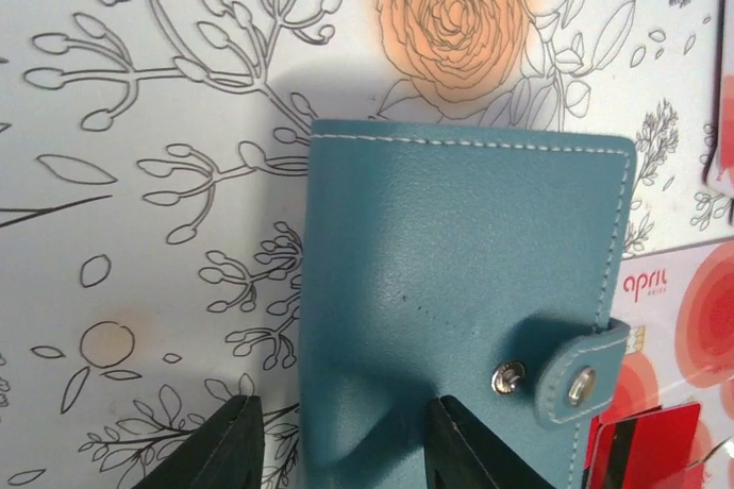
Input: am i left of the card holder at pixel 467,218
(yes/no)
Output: Yes
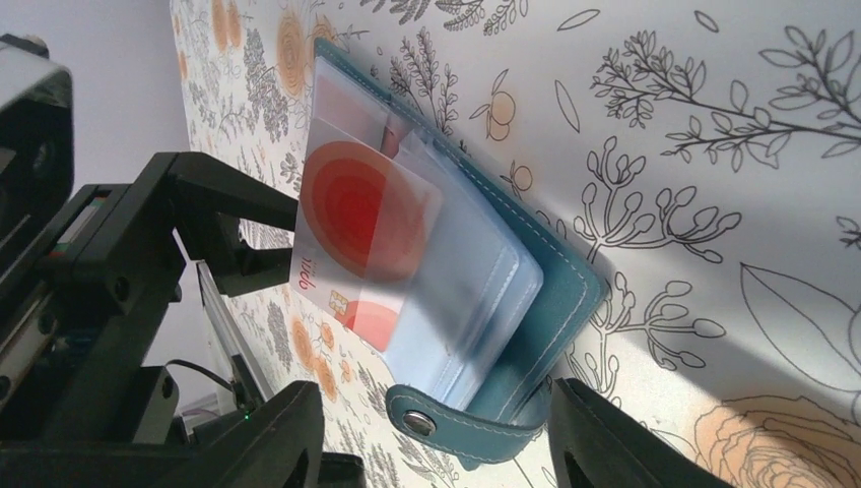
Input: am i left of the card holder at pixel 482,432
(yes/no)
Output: Yes
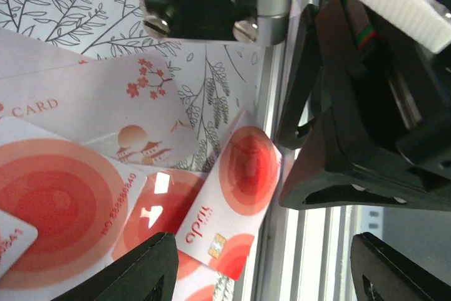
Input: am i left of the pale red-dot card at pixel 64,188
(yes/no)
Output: No
